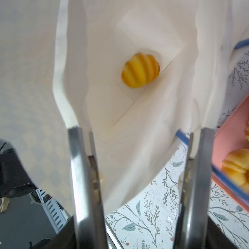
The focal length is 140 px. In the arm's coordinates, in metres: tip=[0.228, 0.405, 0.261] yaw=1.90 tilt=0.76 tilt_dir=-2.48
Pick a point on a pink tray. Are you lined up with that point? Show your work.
Pink tray: pixel (234, 133)
Spot straight below the gripper: (170, 170)
Offset right in the image ≈ 0.135 m
Offset up in the image ≈ 0.071 m
Image right, in the arm's axes = (cos(yaw), sin(yaw)) = (cos(1.90), sin(1.90)) = (-0.323, 0.946)
Image up, in the arm's axes = (-sin(yaw), cos(yaw)) = (-0.946, -0.323)
Move = offset right · image right + offset up · image up = 0.135 · (-0.323, 0.946) + 0.071 · (-0.946, -0.323) = (-0.111, 0.105) m
Goal = tip + move = (0.228, 0.405) + (-0.111, 0.105) = (0.117, 0.510) m
Length of the move = √((-0.111)² + 0.105²) = 0.153 m
Lined up (within 0.02 m)? 0.153 ≥ 0.02, so no
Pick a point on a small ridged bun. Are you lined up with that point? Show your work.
Small ridged bun: pixel (140, 70)
Spot straight below the gripper: (170, 170)
Offset right in the image ≈ -0.034 m
Offset up in the image ≈ 0.168 m
Image right, in the arm's axes = (cos(yaw), sin(yaw)) = (cos(1.90), sin(1.90)) = (-0.323, 0.946)
Image up, in the arm's axes = (-sin(yaw), cos(yaw)) = (-0.946, -0.323)
Move = offset right · image right + offset up · image up = -0.034 · (-0.323, 0.946) + 0.168 · (-0.946, -0.323) = (-0.148, -0.086) m
Goal = tip + move = (0.228, 0.405) + (-0.148, -0.086) = (0.080, 0.319) m
Length of the move = √((-0.148)² + (-0.086)²) = 0.171 m
Lined up (within 0.02 m)? 0.171 ≥ 0.02, so no
